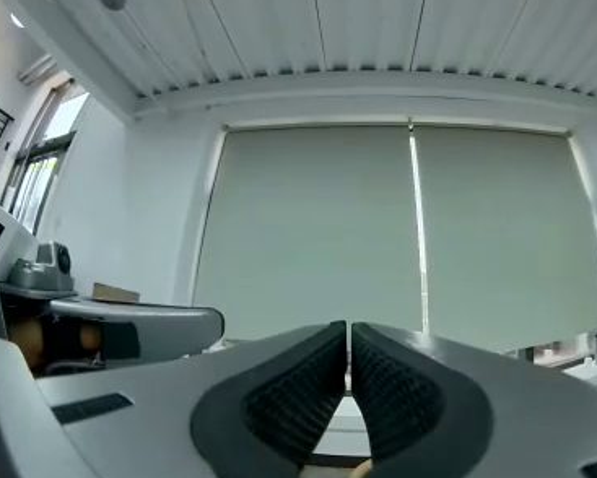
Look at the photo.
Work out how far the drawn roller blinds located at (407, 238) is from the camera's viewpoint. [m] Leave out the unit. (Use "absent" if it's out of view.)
1.73
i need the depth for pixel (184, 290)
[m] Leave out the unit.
2.00
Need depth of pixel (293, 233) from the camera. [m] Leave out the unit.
1.95
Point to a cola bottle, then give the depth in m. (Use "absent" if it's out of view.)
absent
